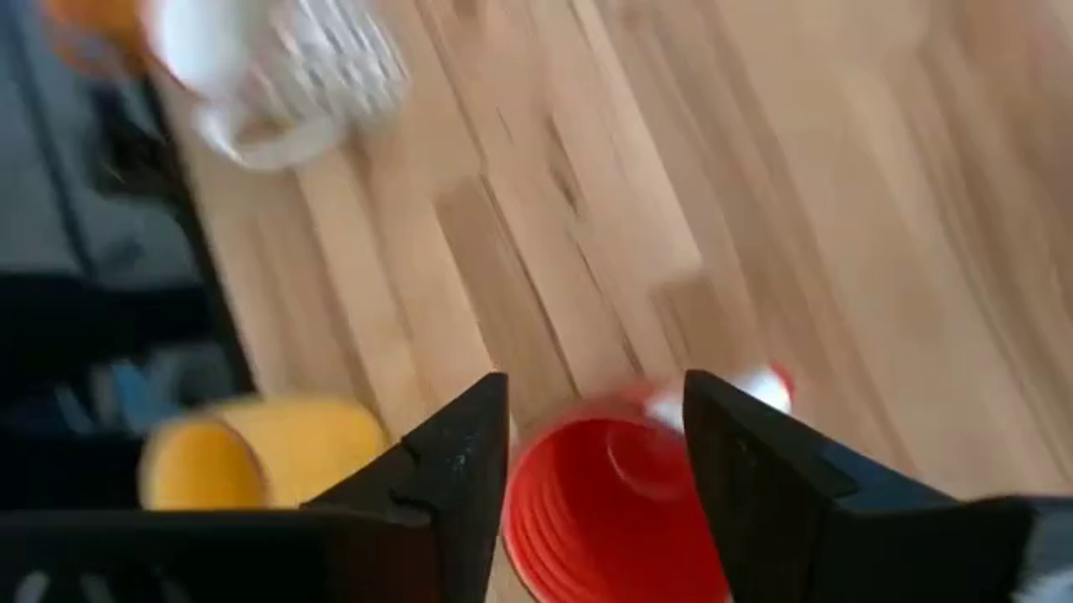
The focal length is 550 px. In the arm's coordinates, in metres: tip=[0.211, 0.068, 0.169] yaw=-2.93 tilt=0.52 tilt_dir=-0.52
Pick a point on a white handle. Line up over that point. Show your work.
White handle: pixel (222, 133)
Going straight down, the gripper lands at: (710, 332)
Offset right in the image ≈ -0.227 m
Offset up in the image ≈ 0.101 m
Image right, in the arm's axes = (cos(yaw), sin(yaw)) = (cos(-2.93), sin(-2.93)) = (-0.978, -0.210)
Image up, in the arm's axes = (-sin(yaw), cos(yaw)) = (0.210, -0.978)
Move = offset right × image right + offset up × image up = -0.227 × (-0.978, -0.210) + 0.101 × (0.210, -0.978) = (0.243, -0.051) m
Target = tip + move = (0.211, 0.068) + (0.243, -0.051) = (0.454, 0.017) m
Length of the move = √(0.243² + (-0.051)²) = 0.248 m
Lined up before moving (within 0.02 m)? 0.248 ≥ 0.02, so no
